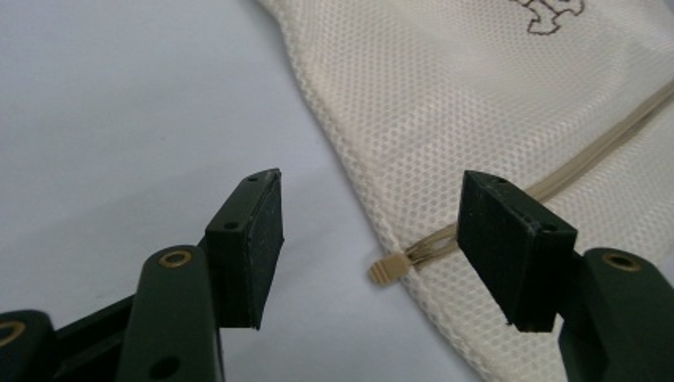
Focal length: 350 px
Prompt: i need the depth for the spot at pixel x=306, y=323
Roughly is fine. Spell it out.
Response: six inches

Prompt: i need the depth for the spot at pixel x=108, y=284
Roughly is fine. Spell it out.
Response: five inches

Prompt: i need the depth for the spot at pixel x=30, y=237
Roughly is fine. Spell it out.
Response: five inches

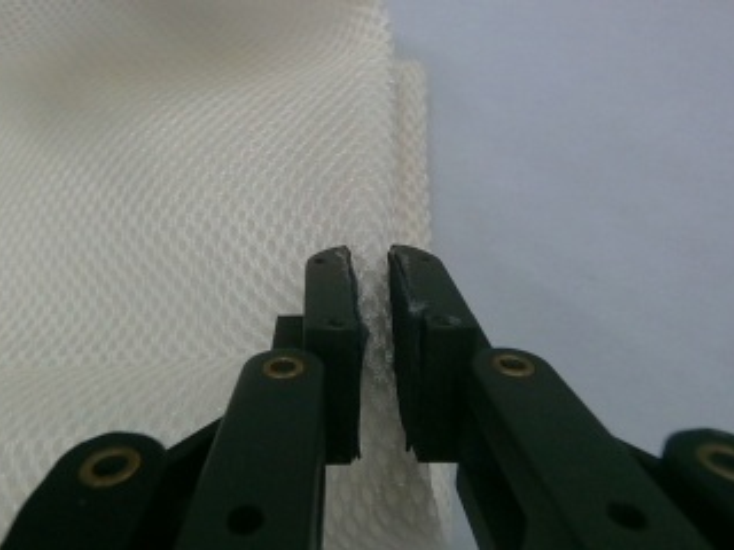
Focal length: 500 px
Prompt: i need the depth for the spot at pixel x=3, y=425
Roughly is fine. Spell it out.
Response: four inches

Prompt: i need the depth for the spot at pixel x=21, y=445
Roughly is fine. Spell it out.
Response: four inches

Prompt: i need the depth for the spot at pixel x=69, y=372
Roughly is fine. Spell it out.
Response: five inches

